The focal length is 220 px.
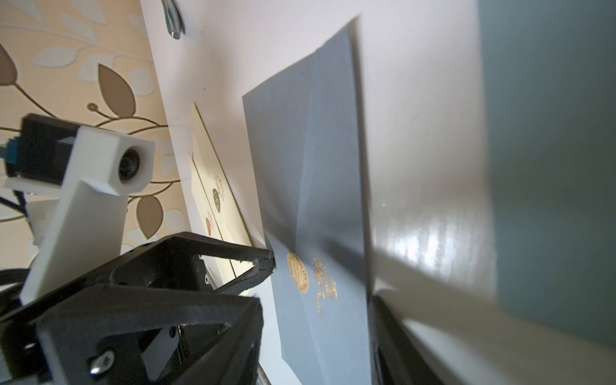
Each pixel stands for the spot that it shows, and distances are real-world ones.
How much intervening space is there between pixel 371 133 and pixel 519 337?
6.7cm

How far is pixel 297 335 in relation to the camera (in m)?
0.165

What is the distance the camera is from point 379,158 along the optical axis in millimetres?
76

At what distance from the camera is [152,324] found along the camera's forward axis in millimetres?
108

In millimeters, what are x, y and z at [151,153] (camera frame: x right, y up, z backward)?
(-118, 24, -158)

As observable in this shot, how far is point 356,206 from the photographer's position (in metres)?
0.090

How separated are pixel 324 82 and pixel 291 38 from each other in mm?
30

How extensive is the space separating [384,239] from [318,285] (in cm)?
5.9

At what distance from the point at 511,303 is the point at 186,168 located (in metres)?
0.507

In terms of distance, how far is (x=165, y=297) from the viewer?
0.369ft

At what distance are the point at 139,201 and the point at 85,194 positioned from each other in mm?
564

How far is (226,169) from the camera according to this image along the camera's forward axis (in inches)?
8.57

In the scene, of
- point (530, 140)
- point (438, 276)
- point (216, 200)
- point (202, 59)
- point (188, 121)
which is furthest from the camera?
point (188, 121)

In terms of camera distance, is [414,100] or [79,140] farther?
[79,140]

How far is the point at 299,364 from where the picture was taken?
17.5cm

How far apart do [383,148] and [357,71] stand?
26mm

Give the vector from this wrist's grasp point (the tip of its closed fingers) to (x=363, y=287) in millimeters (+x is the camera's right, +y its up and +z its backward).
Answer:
(22, 10, -1)

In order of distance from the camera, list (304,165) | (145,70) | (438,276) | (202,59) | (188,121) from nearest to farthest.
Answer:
(438,276)
(304,165)
(202,59)
(188,121)
(145,70)

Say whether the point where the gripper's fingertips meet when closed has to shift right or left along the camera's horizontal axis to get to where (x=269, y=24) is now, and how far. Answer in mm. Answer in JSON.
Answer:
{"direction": "left", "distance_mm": 22}

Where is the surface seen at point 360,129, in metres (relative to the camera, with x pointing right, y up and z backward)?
(0.017, 0.020, -0.079)

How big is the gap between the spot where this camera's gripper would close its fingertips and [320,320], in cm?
4.6

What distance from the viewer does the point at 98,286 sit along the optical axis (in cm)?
11.2

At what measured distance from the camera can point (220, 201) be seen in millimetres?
264

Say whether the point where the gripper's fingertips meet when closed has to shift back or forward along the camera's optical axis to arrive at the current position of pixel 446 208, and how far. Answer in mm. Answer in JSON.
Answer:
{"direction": "back", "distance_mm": 32}

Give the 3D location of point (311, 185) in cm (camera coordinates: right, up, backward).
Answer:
(0.0, 0.2, -10.8)

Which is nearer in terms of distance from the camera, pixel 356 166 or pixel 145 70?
pixel 356 166

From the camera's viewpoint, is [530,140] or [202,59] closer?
[530,140]
